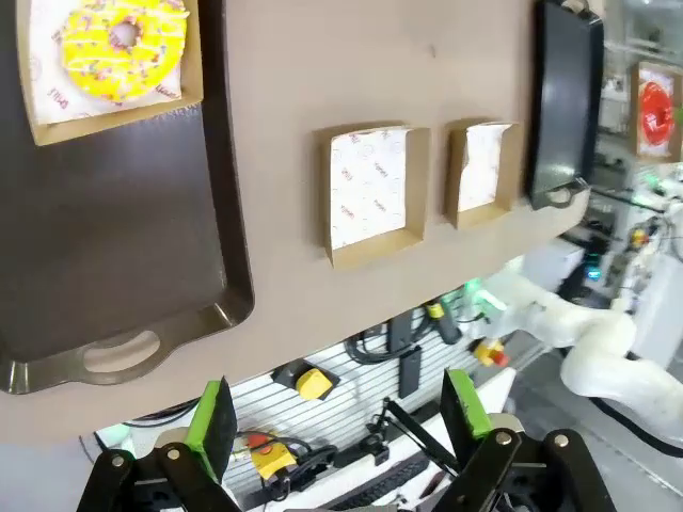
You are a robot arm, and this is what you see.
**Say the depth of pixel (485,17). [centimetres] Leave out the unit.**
41.3

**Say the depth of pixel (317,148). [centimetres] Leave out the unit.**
37.0

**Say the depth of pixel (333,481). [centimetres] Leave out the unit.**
83.5

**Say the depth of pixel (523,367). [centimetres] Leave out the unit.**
355.6

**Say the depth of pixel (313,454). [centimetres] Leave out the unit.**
78.6

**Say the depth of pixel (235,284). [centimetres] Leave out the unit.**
36.9

